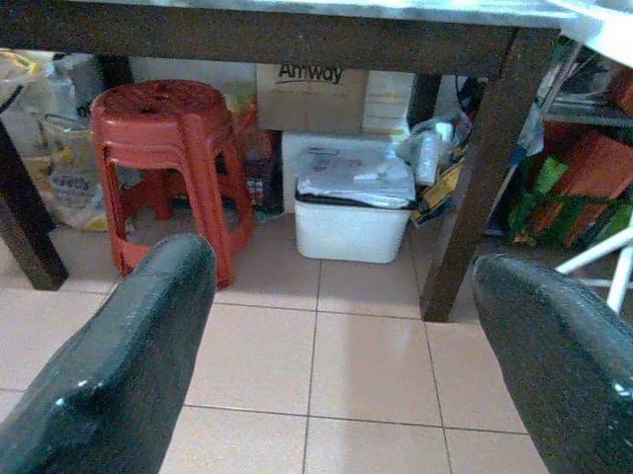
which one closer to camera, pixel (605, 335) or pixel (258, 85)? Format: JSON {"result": "pixel (605, 335)"}
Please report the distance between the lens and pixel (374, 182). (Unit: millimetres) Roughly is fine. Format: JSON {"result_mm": 1024}
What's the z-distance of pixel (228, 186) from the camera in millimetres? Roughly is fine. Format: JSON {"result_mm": 1166}
